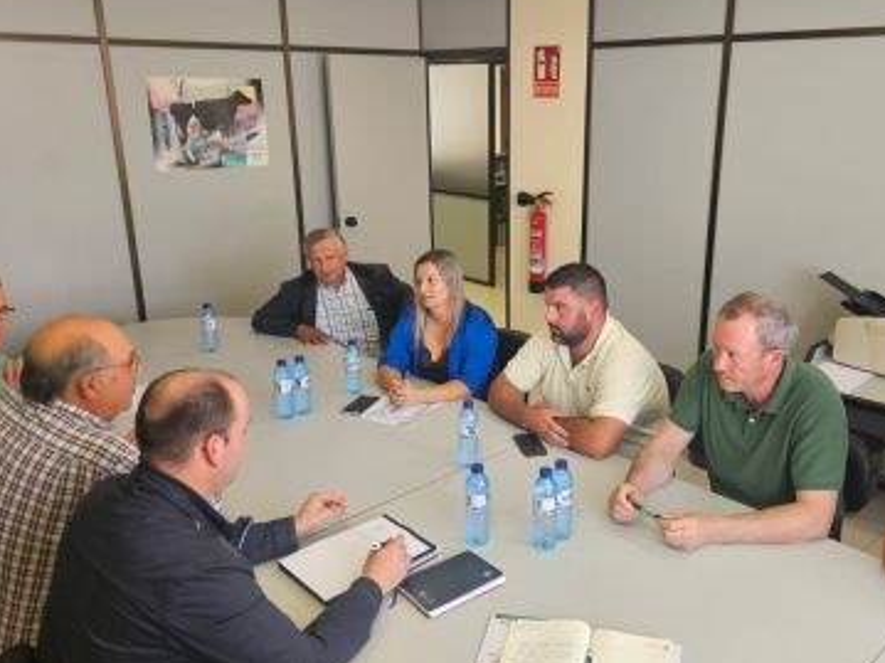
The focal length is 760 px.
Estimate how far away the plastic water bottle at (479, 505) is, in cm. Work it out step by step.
Endpoints: (477, 462), (477, 547)
True size ≈ 21.0 cm
Apparent size = 547 - 462 = 85 px
Distance from the camera = focal length × true size / apparent size = 760 × 21.0 / 85 = 187.8 cm
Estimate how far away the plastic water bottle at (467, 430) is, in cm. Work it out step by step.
Endpoints: (466, 400), (466, 468)
True size ≈ 20.6 cm
Apparent size = 468 - 400 = 68 px
Distance from the camera = focal length × true size / apparent size = 760 × 20.6 / 68 = 230.2 cm
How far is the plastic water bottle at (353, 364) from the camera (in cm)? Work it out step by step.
Endpoints: (351, 338), (354, 397)
True size ≈ 22.4 cm
Apparent size = √((354 - 351)² + (397 - 338)²) = 59 px
Distance from the camera = focal length × true size / apparent size = 760 × 22.4 / 59 = 288.5 cm
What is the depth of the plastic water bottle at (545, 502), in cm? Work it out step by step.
Endpoints: (544, 465), (544, 549)
True size ≈ 20.3 cm
Apparent size = 549 - 465 = 84 px
Distance from the camera = focal length × true size / apparent size = 760 × 20.3 / 84 = 183.7 cm
